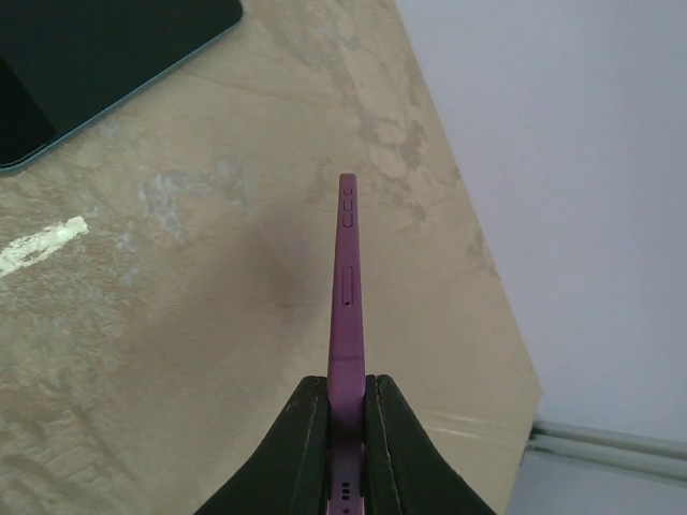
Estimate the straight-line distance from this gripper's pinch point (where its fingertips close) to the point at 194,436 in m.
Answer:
0.118

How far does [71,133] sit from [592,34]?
12.56 inches

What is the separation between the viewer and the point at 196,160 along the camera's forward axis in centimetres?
19.8

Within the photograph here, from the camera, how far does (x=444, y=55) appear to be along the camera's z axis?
0.343 m

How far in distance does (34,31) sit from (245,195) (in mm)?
102

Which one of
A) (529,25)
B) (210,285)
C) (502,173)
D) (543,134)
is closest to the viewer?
(210,285)

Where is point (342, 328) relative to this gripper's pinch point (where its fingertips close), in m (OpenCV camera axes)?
(-0.001, -0.016, 0.001)

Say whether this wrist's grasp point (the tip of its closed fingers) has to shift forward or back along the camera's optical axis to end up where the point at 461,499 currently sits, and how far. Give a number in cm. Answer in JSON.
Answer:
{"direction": "back", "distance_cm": 4.6}

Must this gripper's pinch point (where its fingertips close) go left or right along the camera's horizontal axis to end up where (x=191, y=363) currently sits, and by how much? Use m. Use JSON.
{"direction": "left", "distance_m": 0.068}

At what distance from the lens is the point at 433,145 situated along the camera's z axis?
1.183 feet

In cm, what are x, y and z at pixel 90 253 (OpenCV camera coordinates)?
(-9.8, -0.1, 16.1)

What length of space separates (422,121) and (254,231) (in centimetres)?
20.1

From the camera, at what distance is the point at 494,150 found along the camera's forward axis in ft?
1.193

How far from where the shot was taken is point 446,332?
0.343m

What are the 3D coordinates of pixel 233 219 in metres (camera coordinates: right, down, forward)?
(-0.055, -0.018, 0.209)

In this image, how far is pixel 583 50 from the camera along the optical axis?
0.957 feet

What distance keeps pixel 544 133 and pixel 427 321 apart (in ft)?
0.581

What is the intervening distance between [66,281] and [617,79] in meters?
0.350

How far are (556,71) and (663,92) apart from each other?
70 millimetres

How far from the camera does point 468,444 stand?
0.351 meters

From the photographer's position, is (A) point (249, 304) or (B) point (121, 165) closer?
(B) point (121, 165)

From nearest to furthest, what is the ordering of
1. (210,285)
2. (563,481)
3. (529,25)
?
(210,285), (529,25), (563,481)

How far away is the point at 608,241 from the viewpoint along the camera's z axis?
0.352m

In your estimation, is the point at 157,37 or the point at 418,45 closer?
the point at 157,37

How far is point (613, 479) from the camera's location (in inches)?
17.01

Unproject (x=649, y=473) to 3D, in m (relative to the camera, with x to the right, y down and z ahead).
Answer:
(0.309, 0.221, 0.420)
